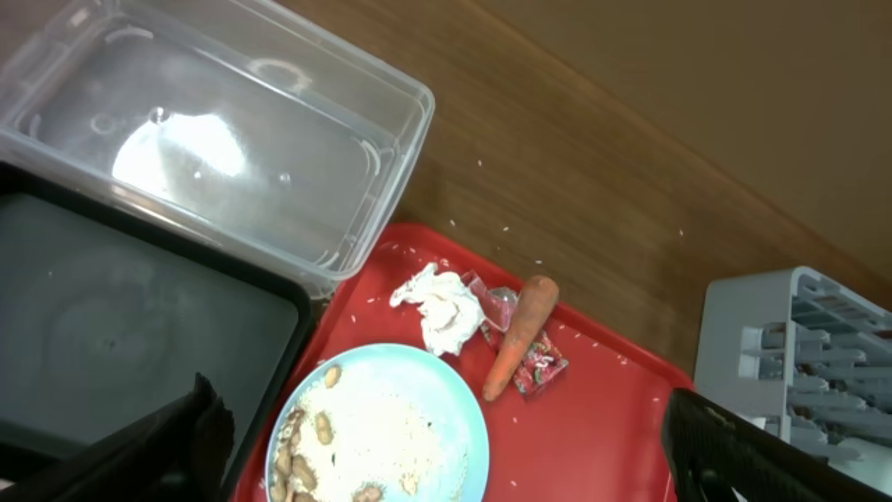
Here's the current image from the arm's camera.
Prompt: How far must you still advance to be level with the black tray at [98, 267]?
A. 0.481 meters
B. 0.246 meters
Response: B

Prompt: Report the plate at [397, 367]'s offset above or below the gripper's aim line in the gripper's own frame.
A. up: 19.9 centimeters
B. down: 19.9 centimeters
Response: B

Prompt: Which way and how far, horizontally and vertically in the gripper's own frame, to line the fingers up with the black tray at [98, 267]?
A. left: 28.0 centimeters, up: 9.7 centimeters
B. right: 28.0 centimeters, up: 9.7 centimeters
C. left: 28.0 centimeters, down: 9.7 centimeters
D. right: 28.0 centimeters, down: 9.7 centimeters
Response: C

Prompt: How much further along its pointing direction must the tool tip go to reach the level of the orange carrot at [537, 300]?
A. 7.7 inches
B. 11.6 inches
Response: B

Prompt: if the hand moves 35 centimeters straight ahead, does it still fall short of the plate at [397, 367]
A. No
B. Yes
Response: A

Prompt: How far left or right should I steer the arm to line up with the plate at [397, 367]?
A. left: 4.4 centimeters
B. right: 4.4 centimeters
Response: A

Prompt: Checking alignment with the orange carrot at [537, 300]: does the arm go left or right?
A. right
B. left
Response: A

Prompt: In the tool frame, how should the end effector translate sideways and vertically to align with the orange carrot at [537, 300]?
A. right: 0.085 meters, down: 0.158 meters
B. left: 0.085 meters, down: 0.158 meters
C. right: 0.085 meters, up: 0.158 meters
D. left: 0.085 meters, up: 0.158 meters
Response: A

